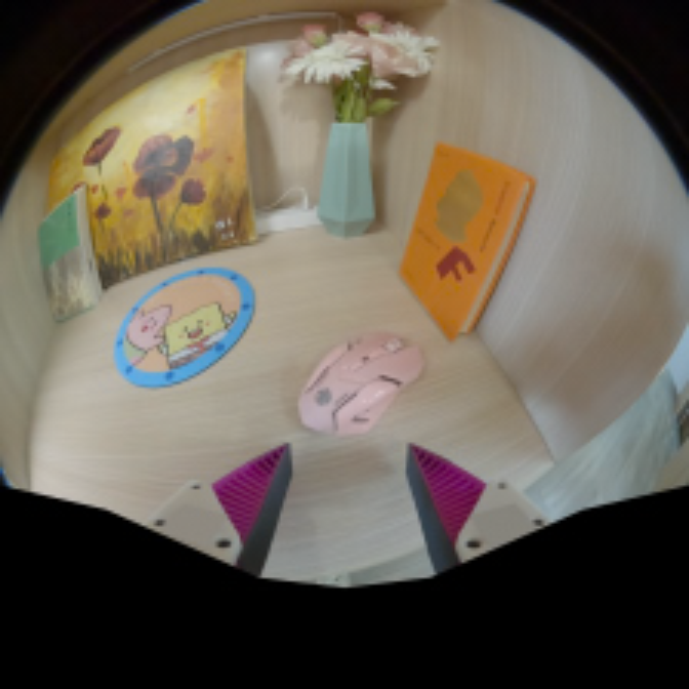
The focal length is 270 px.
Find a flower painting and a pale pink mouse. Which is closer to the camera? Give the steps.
Flower painting: pixel (170, 161), depth ~ 27.6 cm
Pale pink mouse: pixel (358, 382), depth ~ 20.1 cm
Depths: 20.1 < 27.6
Closer to the camera: pale pink mouse
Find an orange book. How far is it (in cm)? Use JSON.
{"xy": [462, 232], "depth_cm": 22.6}
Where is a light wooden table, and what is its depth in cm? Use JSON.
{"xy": [278, 416], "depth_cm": 21.9}
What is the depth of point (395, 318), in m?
0.304
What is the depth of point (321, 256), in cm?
38.9
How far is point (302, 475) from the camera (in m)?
0.186
